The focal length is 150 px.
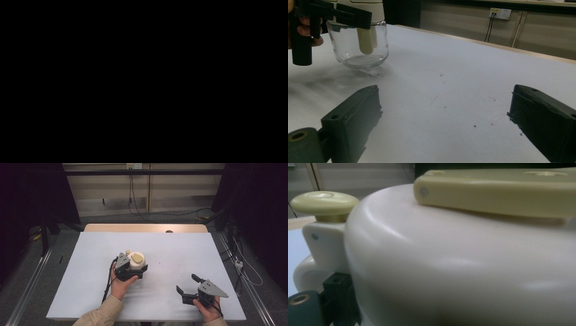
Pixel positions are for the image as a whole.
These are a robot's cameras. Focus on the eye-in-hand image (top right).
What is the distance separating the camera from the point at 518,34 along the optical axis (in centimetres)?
132.2

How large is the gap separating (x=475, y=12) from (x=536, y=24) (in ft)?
1.72

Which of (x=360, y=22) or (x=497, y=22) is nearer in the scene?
(x=360, y=22)

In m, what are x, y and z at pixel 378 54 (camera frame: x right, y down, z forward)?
(-0.087, -0.045, 0.241)

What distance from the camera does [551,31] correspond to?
1.19 m

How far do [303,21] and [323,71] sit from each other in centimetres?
10.9

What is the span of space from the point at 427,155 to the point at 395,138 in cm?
4.0

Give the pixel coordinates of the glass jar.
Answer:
(359,47)

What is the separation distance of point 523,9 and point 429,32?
1.06 meters

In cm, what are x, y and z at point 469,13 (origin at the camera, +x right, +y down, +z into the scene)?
(37.1, -66.7, 143.9)

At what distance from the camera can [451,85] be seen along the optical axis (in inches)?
9.87

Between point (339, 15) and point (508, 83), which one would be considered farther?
point (508, 83)

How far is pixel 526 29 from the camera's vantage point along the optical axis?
1281 millimetres

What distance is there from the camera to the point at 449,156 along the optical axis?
145 millimetres

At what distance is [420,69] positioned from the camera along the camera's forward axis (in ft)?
0.97

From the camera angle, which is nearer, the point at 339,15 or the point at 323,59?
the point at 339,15

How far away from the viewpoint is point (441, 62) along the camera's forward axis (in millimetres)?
323

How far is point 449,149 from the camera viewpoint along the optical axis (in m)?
0.15
